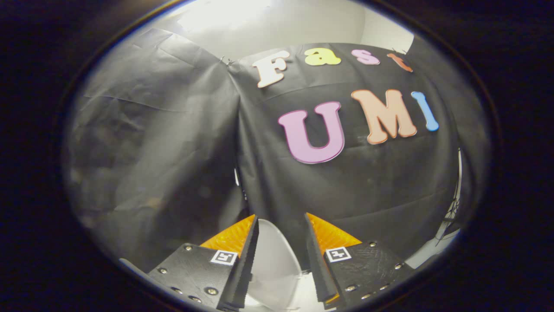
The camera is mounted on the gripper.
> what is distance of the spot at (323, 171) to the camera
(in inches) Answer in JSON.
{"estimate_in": 25.7}
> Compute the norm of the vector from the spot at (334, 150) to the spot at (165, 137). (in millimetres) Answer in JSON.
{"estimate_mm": 704}
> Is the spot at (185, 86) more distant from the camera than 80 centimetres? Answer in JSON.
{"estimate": false}
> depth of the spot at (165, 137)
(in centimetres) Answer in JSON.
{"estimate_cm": 36.7}
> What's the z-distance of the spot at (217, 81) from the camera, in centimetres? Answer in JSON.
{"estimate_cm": 69.2}
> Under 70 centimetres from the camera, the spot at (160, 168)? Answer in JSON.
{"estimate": true}
